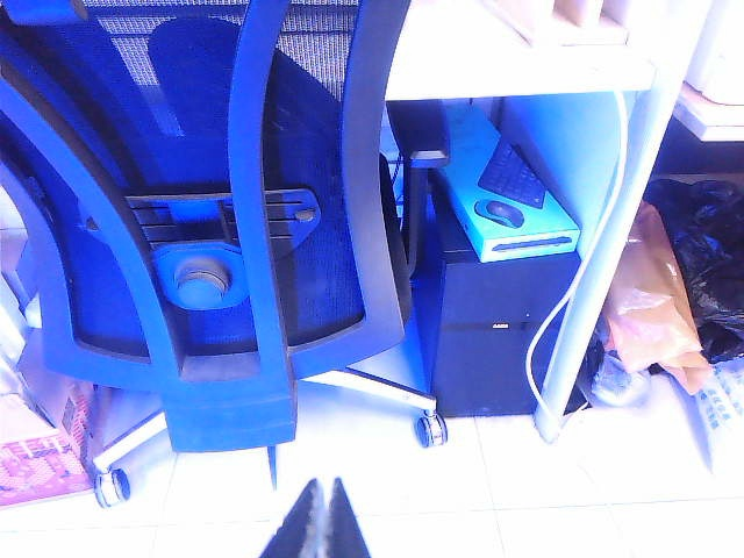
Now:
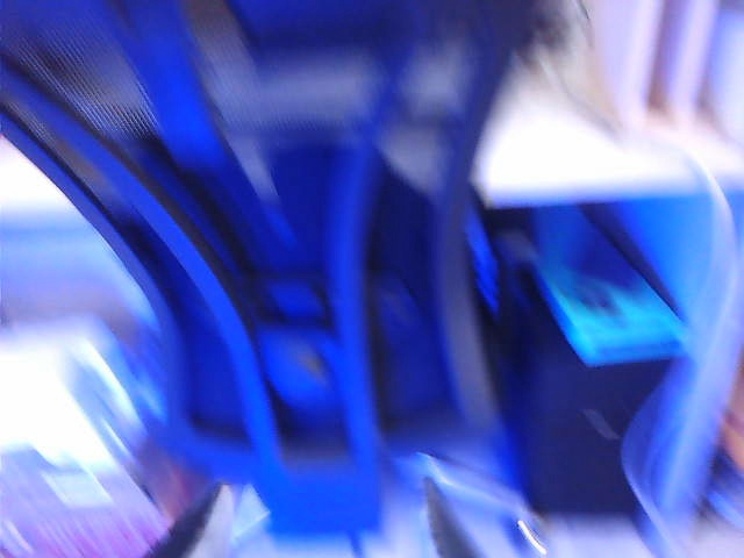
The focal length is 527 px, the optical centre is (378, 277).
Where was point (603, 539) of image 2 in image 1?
[501, 431]
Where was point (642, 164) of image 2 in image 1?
[550, 64]
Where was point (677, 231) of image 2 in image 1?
[579, 139]
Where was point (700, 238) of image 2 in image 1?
[600, 145]
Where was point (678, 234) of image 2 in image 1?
[580, 142]
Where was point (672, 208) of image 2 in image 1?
[576, 116]
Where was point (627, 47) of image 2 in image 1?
out of view
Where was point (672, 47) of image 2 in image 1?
out of view
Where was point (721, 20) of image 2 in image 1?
out of view
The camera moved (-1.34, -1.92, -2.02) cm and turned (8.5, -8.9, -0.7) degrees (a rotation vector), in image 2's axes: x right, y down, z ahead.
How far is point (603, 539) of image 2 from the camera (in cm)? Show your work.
In image 1: (501, 431)
Lens distortion: small
With the camera's turn undone = (501, 431) rotated by (-8.5, 8.9, 0.7) degrees = (599, 534)
Parallax in y = 534 - 539 = -5 px, too small to triangulate
Depth by eye ≈ 104.3 cm
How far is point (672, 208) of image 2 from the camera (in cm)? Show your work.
In image 1: (576, 116)
Lens distortion: small
With the camera's turn undone = (576, 116) rotated by (-8.5, 8.9, 0.7) degrees = (669, 193)
Parallax in y = 193 - 208 = -15 px
Pixels from centre = 193 - 277 = -84 px
Depth = (focal length · move down - pixels from centre · move ahead) / parallax = (527 · (-1.92) - (-84) · (-2.02)) / (-15) = (-1011.84 - 169.68) / (-15) = -1181.52 / (-15) = 78.8 cm
